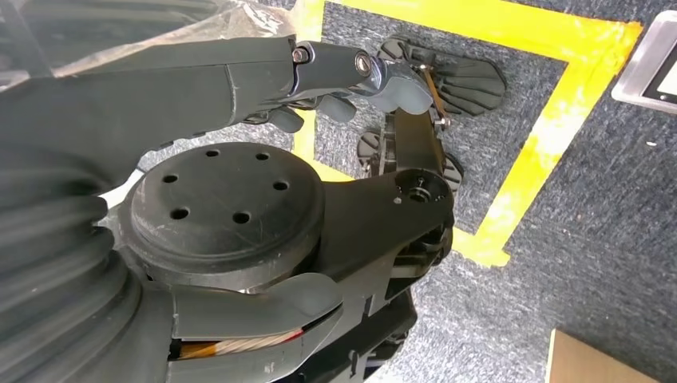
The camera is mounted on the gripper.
### Range to the spot at pixel <572, 90>?
A) 38 centimeters B) 79 centimeters C) 54 centimeters D) 26 centimeters
C) 54 centimeters

### What's the camera depth reading for the spot at pixel <621, 32>?
A) 23 centimeters B) 6 centimeters C) 11 centimeters D) 48 centimeters
D) 48 centimeters

### Estimate the camera's range to the spot at pixel <603, 75>.
A) 23 centimeters B) 112 centimeters C) 246 centimeters D) 51 centimeters
D) 51 centimeters

### In the actual world, the spot at pixel <465, 25> is how far from the spot at pixel <463, 119>?
A) 30 centimeters B) 16 centimeters
B) 16 centimeters

### Depth to the spot at pixel <463, 119>, please.
A) 66 centimeters B) 18 centimeters C) 34 centimeters D) 127 centimeters
A) 66 centimeters

### What distance separates the spot at pixel <352, 35> from the camera?
A) 34 centimeters B) 67 centimeters
B) 67 centimeters

